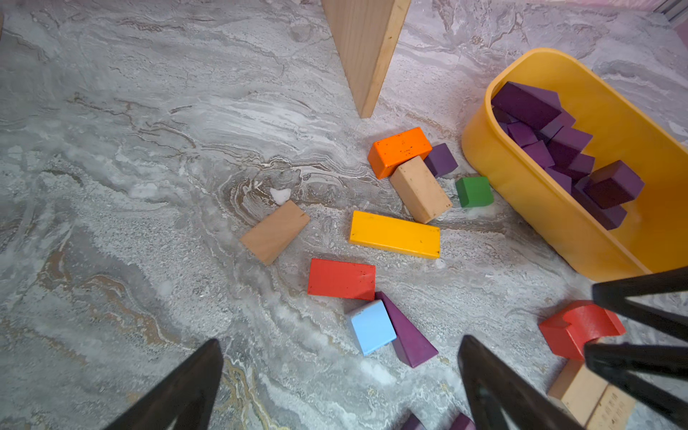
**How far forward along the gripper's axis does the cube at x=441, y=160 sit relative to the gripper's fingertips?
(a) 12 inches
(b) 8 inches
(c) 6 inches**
b

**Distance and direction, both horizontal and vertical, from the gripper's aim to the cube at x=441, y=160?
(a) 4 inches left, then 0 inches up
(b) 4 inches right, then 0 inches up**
b

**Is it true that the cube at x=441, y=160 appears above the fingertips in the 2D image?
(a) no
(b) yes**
b

